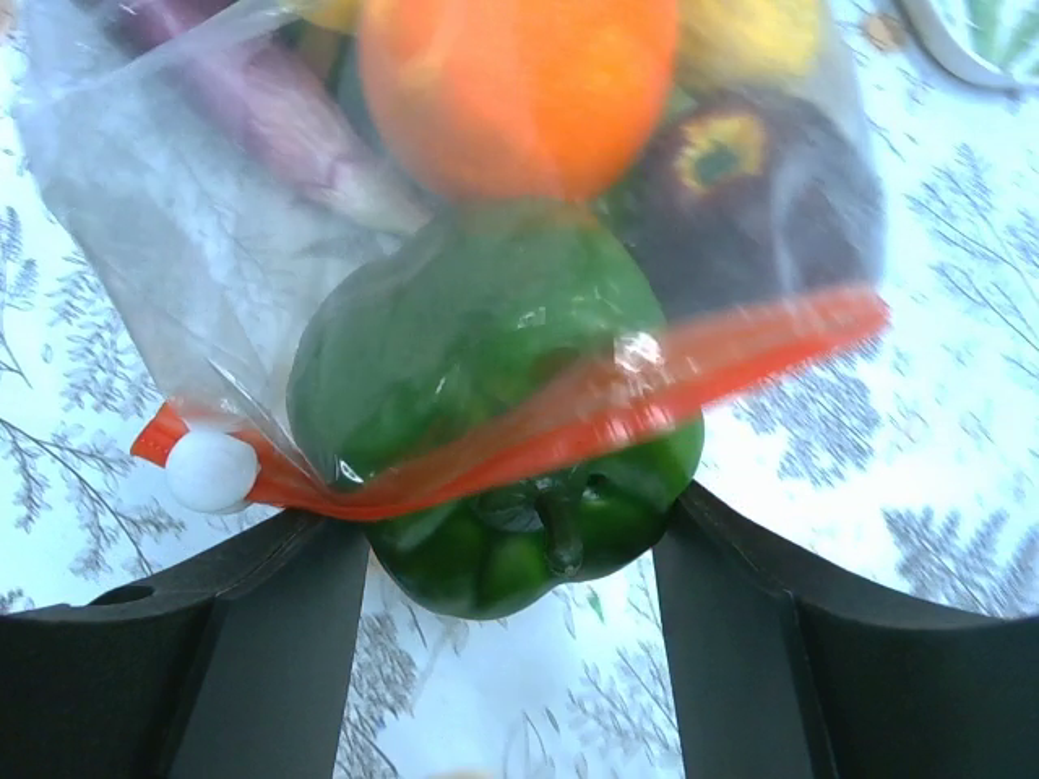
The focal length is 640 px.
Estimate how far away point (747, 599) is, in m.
0.083
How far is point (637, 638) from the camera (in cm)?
22.3
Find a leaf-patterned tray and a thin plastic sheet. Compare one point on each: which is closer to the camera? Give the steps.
Leaf-patterned tray: pixel (982, 41), depth ≈ 26.5 cm
Thin plastic sheet: pixel (442, 250), depth ≈ 12.0 cm
Depths: 12.0 < 26.5
Closer: thin plastic sheet
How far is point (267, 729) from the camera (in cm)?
8.1
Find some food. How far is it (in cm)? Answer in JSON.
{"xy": [445, 333], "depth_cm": 11.0}
